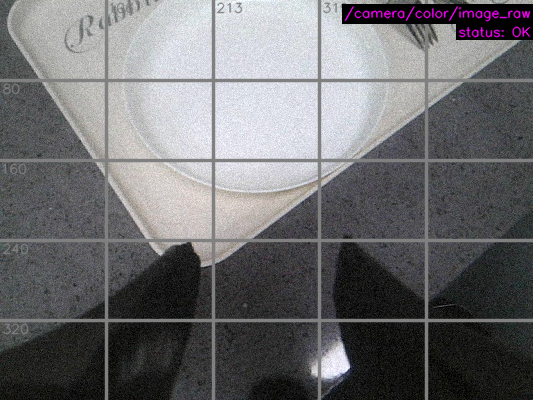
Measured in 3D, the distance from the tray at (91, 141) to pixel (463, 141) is 26cm.
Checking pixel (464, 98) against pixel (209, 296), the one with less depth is pixel (209, 296).
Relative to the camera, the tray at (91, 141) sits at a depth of 29cm.
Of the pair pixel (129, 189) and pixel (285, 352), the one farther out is pixel (129, 189).
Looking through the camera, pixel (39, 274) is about 26cm away.
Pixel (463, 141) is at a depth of 29cm.
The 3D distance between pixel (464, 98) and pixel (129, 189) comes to 25cm.
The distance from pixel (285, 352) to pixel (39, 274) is 16cm.
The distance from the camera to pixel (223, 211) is 27cm.
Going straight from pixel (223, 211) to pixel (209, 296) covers 6cm.
